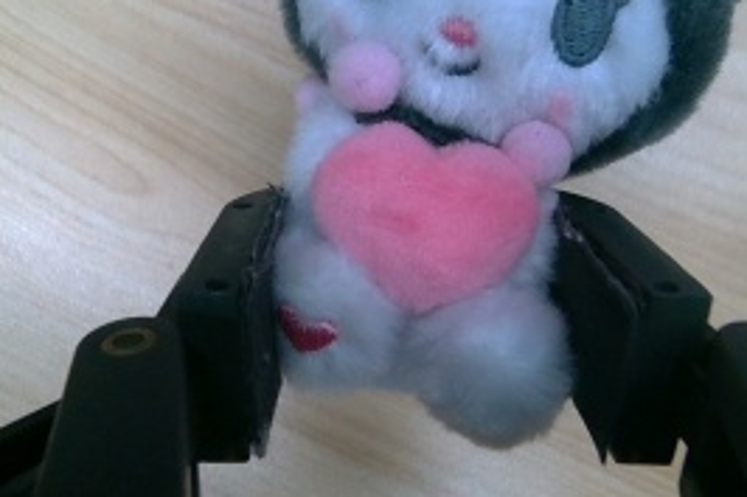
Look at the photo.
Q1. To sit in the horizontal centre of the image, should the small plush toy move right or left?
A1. Left.

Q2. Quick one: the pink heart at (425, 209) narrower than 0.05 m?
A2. Yes.

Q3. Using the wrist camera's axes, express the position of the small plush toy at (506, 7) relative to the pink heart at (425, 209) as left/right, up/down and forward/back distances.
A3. Right by 0.010 m, up by 0.024 m, forward by 0.000 m.

